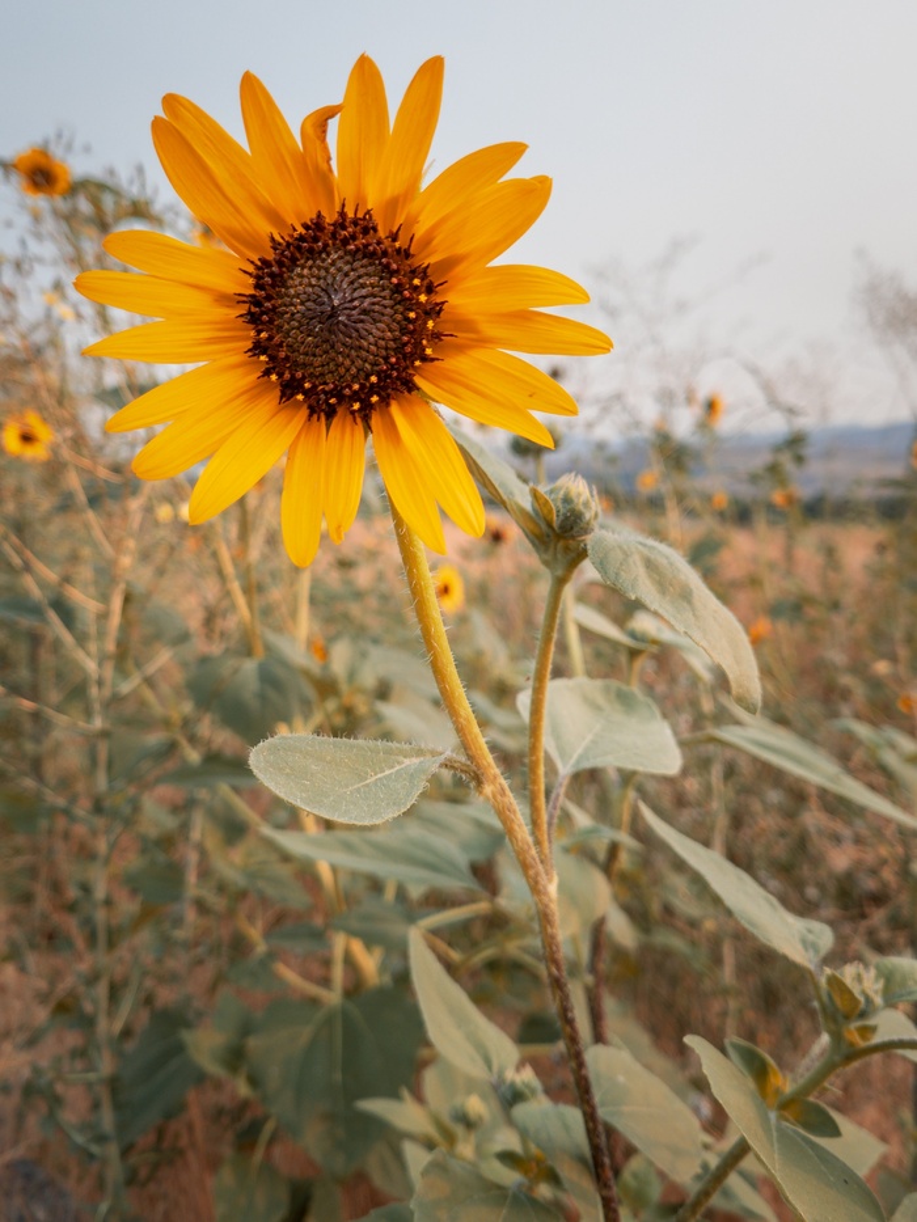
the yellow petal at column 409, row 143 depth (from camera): 158 millimeters
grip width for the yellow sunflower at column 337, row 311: 89 millimeters
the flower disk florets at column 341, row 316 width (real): 32 millimeters
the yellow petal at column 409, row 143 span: 29 millimeters
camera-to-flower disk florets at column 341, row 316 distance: 175 millimeters
